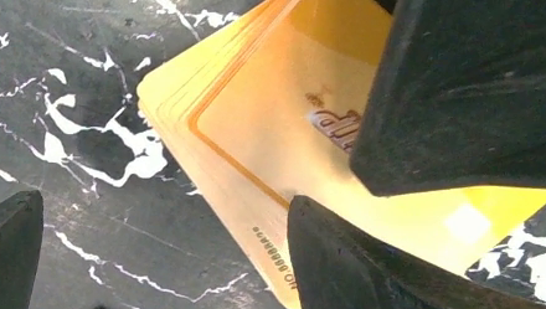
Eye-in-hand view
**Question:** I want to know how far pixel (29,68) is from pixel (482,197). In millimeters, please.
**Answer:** Approximately 135 mm.

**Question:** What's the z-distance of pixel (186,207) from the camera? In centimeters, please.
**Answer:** I'd estimate 17.0 cm.

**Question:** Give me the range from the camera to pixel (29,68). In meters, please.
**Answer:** Roughly 0.153 m from the viewpoint.

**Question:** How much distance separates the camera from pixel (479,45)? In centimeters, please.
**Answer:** It's about 9.6 cm away.

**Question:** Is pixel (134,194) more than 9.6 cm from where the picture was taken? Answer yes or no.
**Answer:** yes

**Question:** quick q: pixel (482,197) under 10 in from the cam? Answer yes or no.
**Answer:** yes

